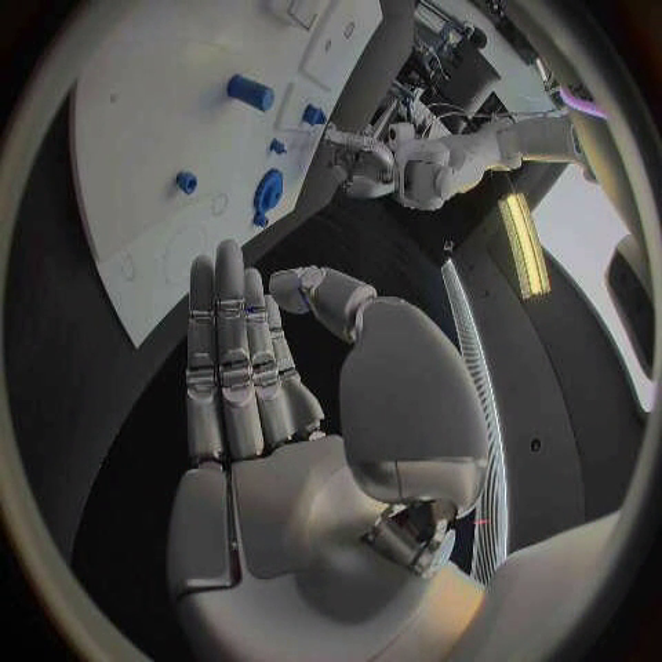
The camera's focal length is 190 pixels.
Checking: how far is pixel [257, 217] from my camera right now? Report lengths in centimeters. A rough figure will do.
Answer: ~27 cm
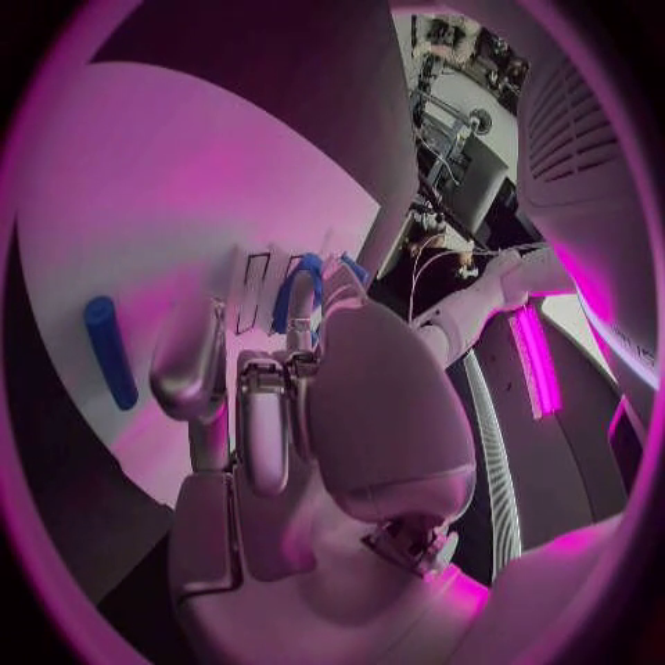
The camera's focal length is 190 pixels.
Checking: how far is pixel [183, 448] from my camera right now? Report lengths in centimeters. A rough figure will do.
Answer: ~15 cm
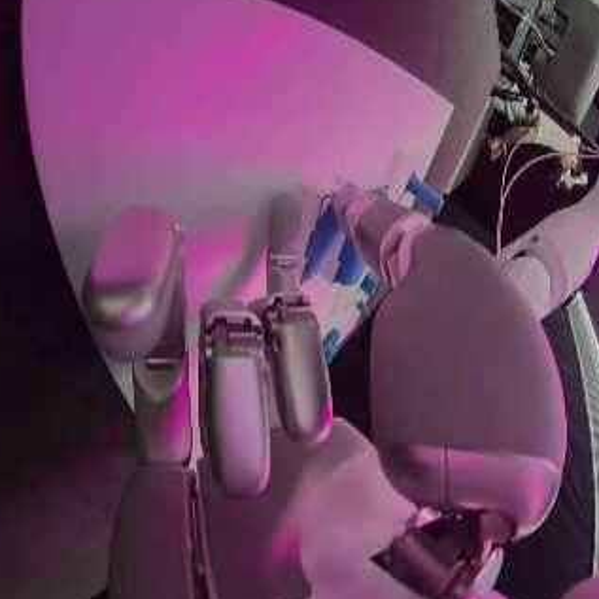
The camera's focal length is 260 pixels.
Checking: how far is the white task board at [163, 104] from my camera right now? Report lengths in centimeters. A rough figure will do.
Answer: ~6 cm
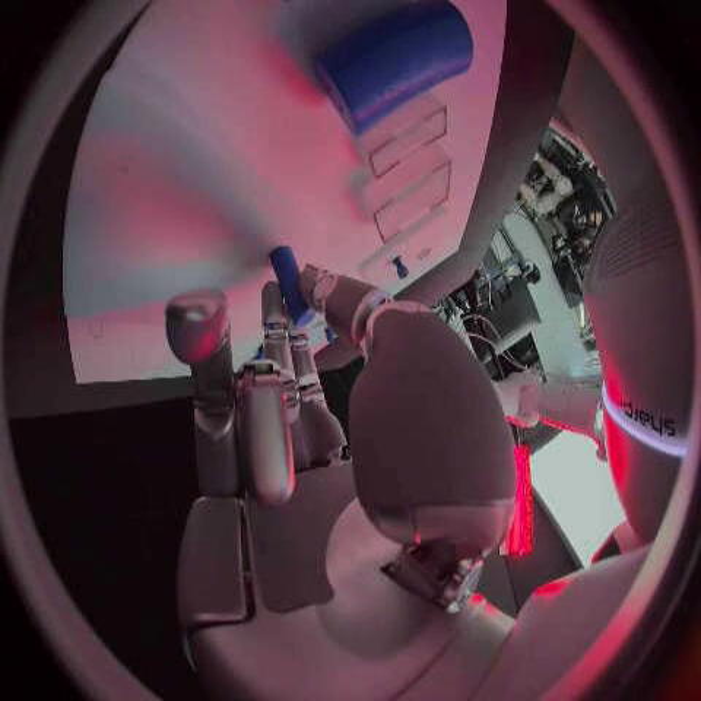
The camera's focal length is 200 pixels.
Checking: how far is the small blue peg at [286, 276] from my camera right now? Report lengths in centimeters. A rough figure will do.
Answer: ~12 cm
